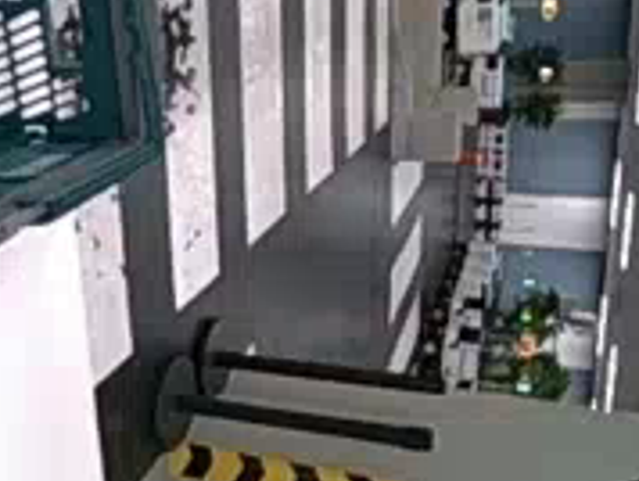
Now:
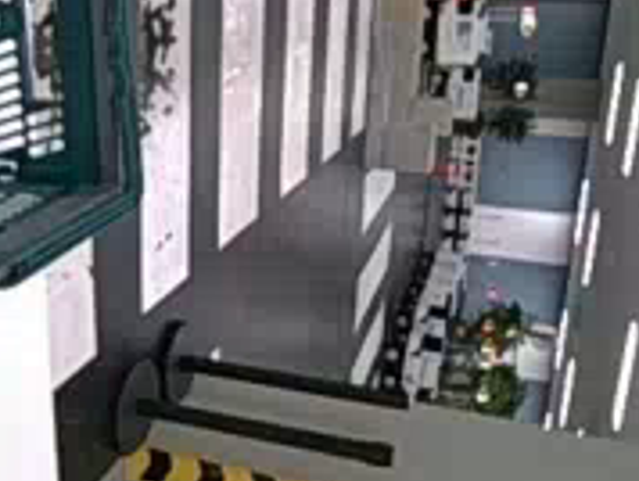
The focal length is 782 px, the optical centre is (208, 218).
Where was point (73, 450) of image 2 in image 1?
[115, 449]
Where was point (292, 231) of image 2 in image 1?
[321, 226]
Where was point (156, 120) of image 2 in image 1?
[179, 118]
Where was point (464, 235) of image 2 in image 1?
[497, 224]
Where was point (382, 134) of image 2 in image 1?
[407, 125]
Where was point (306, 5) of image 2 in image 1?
[323, 1]
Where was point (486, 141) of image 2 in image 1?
[514, 129]
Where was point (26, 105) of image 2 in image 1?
[52, 71]
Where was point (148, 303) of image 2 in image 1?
[182, 300]
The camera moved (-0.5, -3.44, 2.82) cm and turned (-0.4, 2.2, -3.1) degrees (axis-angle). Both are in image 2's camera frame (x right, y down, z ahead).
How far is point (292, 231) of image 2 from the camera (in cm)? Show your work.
In image 1: (321, 226)
Lens distortion: small
Corrected for the turn = (321, 226) rotated by (0.4, -2.2, 3.1) degrees = (290, 226)
Parallax in y = 226 - 231 = -5 px, too small to triangulate
Estimated depth ≈ 454.5 cm
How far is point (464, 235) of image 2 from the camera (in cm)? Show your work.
In image 1: (497, 224)
Lens distortion: small
Corrected for the turn = (497, 224) rotated by (0.4, -2.2, 3.1) degrees = (463, 233)
Parallax in y = 233 - 235 = -2 px, too small to triangulate
Estimated depth ≈ 1410.8 cm
